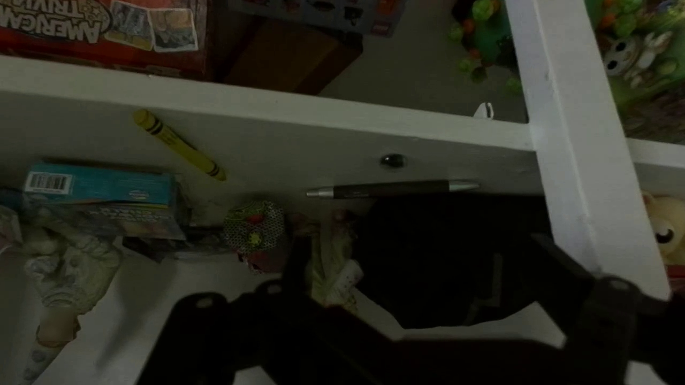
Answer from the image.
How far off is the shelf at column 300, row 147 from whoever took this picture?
Approximately 254 millimetres.

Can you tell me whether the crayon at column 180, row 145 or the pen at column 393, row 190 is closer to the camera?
Going with the crayon.

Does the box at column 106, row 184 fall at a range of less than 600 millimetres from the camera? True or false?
true

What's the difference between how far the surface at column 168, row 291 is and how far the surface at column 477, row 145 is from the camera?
292 millimetres, approximately.

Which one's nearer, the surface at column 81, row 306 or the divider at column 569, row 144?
The divider at column 569, row 144 is closer to the camera.

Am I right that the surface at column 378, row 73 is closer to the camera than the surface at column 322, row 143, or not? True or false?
false

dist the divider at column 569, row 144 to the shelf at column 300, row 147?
Close to 163 millimetres.

